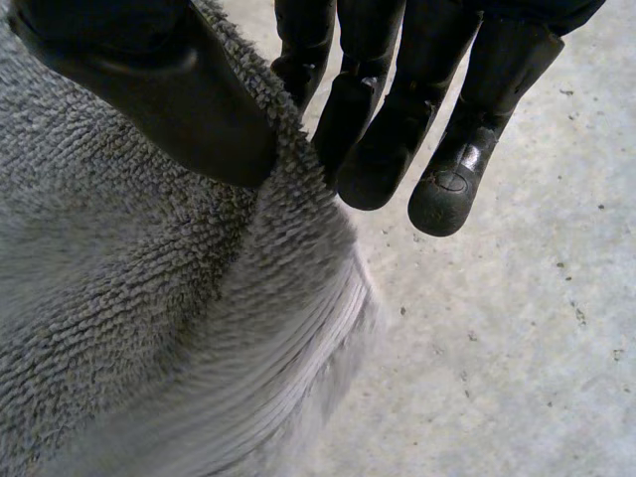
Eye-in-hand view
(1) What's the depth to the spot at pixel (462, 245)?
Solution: 59.6 cm
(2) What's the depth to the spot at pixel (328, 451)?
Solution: 51.8 cm
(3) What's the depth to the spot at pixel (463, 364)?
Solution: 54.9 cm
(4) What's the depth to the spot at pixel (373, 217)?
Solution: 61.0 cm
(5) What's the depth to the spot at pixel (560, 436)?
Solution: 52.5 cm
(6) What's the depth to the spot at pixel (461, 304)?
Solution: 56.9 cm
